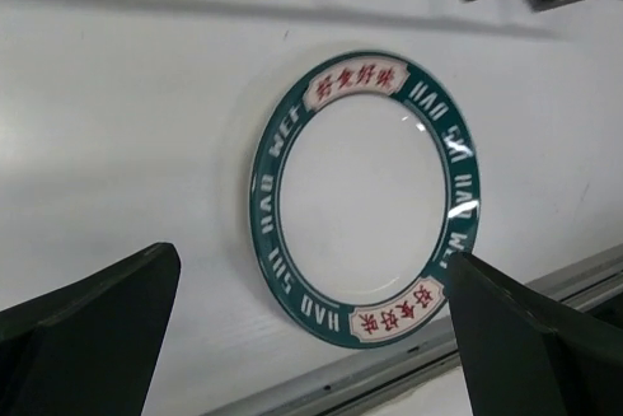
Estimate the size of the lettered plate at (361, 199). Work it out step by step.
True size ≈ 19.6 cm
Edge pixels: (364, 51), (364, 347)
Size in the image = 347 - 51 = 296 px
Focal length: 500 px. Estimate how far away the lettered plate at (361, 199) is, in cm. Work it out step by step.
Depth = focal length × true size / size in the image = 500 × 19.6 / 296 = 33.1 cm
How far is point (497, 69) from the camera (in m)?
0.44
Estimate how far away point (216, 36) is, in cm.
29.0
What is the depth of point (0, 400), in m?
0.07
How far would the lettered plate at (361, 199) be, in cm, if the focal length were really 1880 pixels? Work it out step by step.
Depth = focal length × true size / size in the image = 1880 × 19.6 / 296 = 124.5 cm
